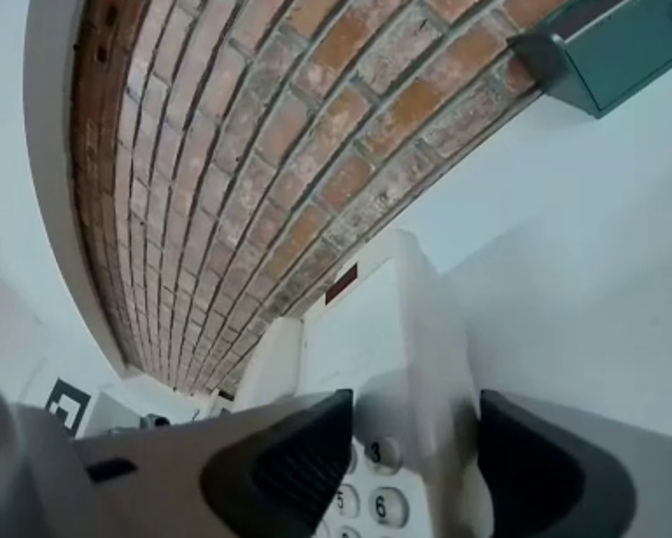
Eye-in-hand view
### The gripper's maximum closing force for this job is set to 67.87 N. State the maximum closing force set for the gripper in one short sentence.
The maximum closing force is 67.87 N.

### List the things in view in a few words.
gripper fingers, white keypad device, bricks, green box, black-and-white marker

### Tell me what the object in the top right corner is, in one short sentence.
It is a dark green, box-like object.

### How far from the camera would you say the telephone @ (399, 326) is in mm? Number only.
99

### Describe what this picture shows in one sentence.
A gripper's dark-tipped fingers are around a white device with numbered buttons, with a brick surface and white surfaces nearby.

